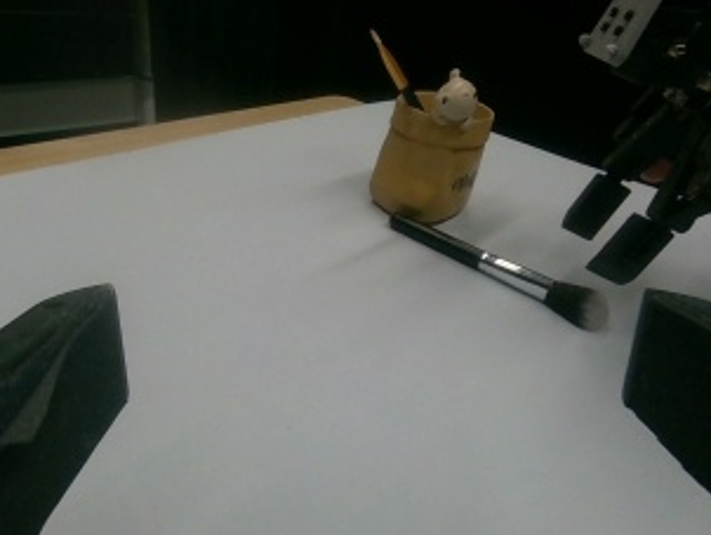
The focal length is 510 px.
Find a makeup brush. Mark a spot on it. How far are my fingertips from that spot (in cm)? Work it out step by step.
Where the fingertips would meet: pixel (367, 313), depth ≈ 11.4 cm
Makeup brush: pixel (577, 302), depth ≈ 29.6 cm
Forward = object depth − fingertip depth = 29.6 − 11.4 = 18.2 cm
Right of the fingertips ≈ 13.8 cm
Down from the fingertips ≈ 0.6 cm
Total distance = √(forward² + right² + down²) = √(18.2² + 13.8² + 0.6²) = 22.8 cm
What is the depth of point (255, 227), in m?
0.34
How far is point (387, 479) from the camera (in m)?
0.20
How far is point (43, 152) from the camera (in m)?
0.45
